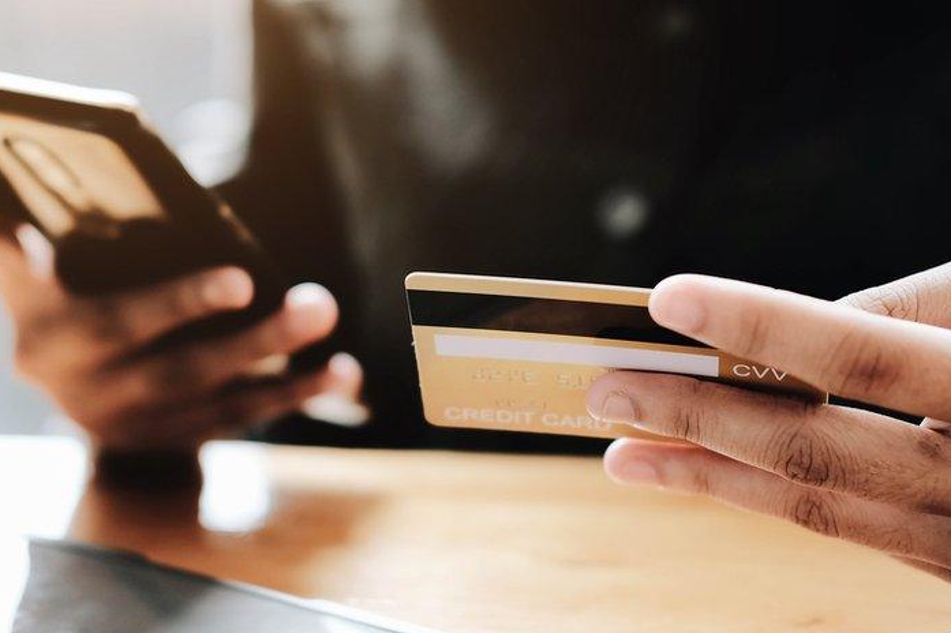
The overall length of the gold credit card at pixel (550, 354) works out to 8.3 centimeters.
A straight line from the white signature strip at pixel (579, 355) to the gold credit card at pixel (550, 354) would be 0.6 centimeters long.
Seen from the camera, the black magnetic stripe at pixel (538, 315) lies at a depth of 20.5 centimeters.
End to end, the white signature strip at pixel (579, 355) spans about 5.7 centimeters.
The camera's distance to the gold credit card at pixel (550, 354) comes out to 21.1 centimeters.
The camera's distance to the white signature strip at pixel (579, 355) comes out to 21.0 centimeters.
